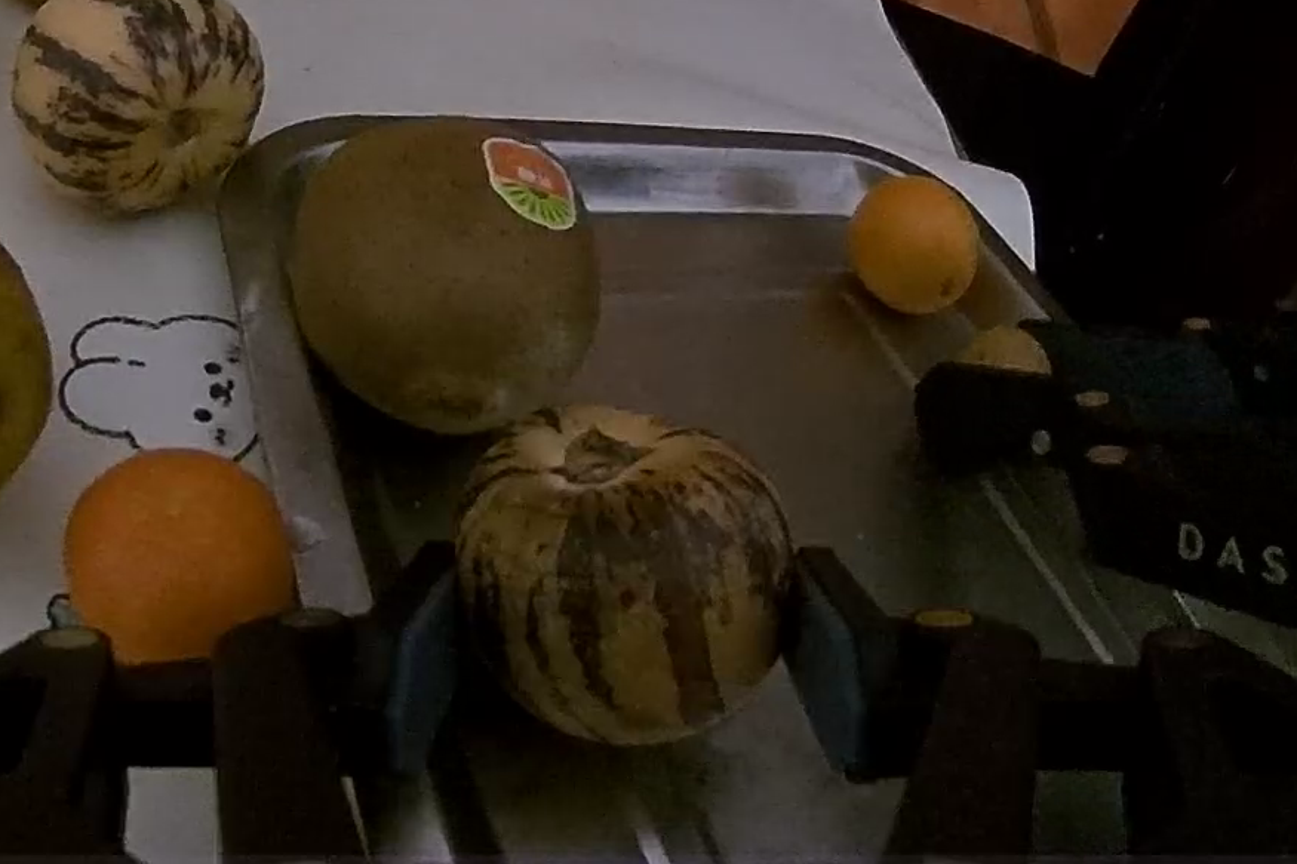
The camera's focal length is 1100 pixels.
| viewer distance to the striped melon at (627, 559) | 12.8 cm |
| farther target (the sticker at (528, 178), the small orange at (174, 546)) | The sticker |
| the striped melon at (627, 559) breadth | 4.2 cm |
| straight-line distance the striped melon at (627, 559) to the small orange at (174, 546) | 6.0 cm |
